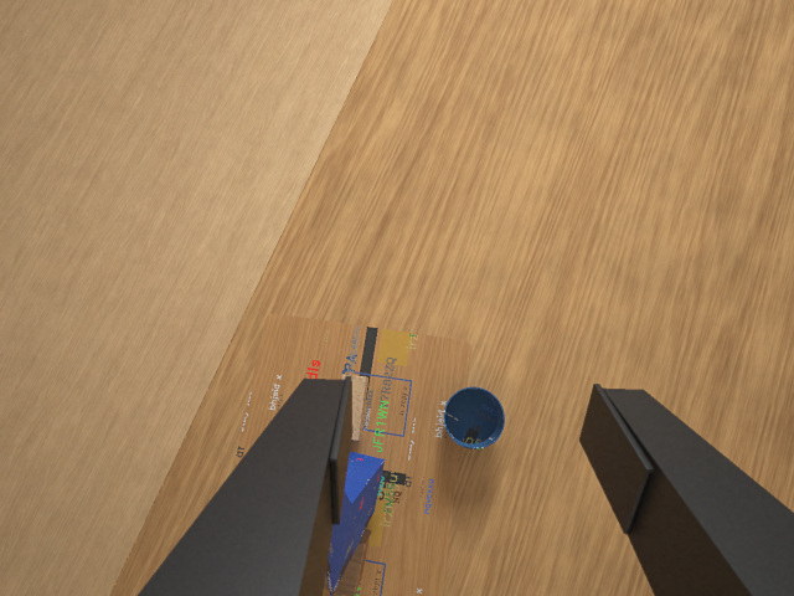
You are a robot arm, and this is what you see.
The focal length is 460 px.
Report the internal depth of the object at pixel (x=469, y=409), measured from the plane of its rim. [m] approx. 0.03 m
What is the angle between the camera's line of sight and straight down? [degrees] approx. 13 deg
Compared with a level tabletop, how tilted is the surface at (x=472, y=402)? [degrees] approx. 0 deg
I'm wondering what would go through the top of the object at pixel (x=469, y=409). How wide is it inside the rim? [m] approx. 0.05 m
